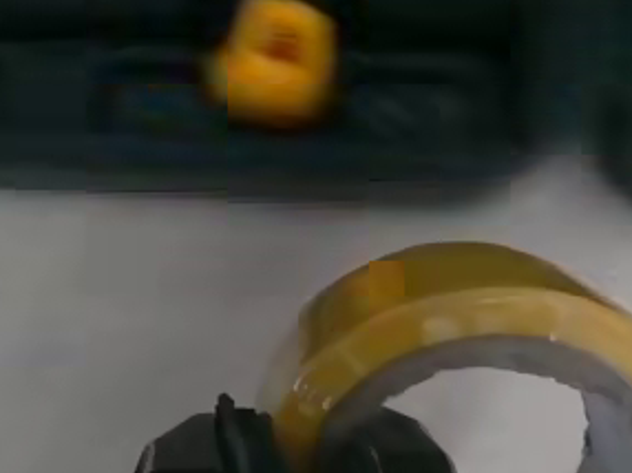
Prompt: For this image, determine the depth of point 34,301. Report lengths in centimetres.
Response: 16.0 cm.

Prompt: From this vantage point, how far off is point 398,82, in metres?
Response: 0.163 m.

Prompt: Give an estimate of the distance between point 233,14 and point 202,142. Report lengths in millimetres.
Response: 26 mm.

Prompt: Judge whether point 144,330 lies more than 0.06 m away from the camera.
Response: Yes.

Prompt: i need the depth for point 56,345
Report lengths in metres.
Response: 0.158 m.

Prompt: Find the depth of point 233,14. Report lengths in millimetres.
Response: 160 mm.

